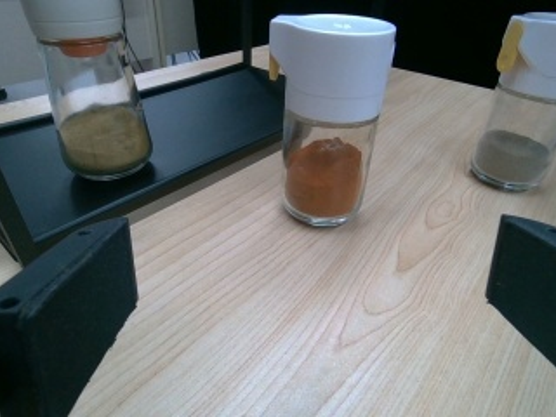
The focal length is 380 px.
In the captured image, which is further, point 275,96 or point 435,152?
point 275,96

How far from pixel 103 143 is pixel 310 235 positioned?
0.17 metres

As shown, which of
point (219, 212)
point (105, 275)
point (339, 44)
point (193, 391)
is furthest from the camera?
point (219, 212)

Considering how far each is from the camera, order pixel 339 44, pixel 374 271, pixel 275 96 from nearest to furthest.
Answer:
pixel 339 44
pixel 374 271
pixel 275 96

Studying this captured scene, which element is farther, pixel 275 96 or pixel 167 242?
pixel 275 96

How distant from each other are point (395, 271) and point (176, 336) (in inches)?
5.46

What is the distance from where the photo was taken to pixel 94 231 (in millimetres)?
82

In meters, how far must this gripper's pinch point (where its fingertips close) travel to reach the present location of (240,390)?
0.10

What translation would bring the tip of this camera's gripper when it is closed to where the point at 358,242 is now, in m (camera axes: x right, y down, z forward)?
(0.049, 0.016, 0.152)

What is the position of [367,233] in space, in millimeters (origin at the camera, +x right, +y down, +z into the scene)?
(64, 18, 274)

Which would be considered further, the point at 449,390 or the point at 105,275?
the point at 449,390

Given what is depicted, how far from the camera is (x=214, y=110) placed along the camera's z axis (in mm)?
436

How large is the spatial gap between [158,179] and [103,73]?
0.09 meters

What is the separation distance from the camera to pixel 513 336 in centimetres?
20.5

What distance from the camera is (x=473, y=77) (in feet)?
2.43

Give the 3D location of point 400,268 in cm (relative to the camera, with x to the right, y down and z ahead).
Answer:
(7.9, 3.9, 24.6)

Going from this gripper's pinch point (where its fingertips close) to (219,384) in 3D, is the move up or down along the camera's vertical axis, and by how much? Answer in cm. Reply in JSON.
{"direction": "down", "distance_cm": 7.2}

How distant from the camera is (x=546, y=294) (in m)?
0.08

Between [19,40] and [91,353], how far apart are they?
5.370ft

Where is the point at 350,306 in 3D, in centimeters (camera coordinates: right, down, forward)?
(4.1, 5.6, 21.5)

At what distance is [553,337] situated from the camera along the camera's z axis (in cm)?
8.0

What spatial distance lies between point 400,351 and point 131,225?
0.636 ft

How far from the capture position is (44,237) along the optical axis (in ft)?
0.78

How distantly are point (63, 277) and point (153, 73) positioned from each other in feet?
1.91

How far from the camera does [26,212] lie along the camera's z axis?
0.873ft

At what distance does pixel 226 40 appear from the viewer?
55.31 inches

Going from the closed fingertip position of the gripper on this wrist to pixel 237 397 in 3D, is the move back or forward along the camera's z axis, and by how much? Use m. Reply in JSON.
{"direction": "forward", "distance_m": 0.052}
